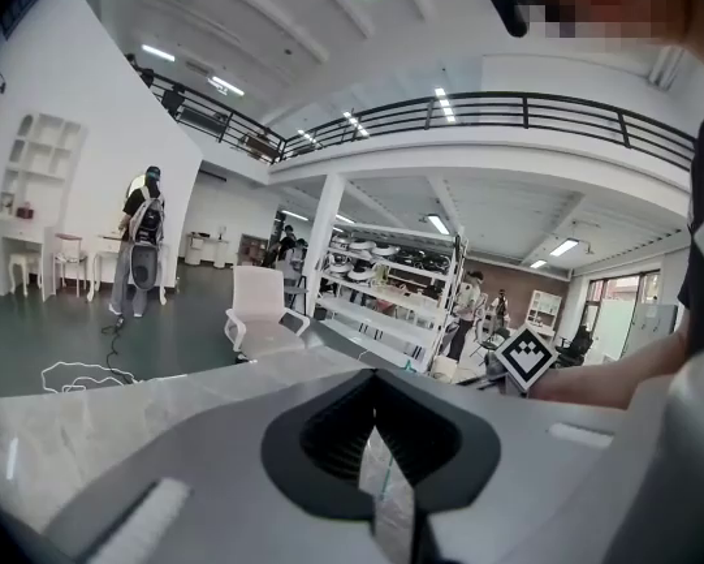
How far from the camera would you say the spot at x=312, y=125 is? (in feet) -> I'd estimate 20ft.
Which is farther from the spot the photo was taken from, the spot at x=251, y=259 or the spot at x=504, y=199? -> The spot at x=251, y=259 is further.
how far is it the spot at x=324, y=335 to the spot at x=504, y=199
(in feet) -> About 11ft apart.
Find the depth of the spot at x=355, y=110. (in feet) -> Estimated at 17ft.
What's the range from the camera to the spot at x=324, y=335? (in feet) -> Depth: 9ft.
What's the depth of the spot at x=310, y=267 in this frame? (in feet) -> The camera is 10ft from the spot at x=310, y=267.
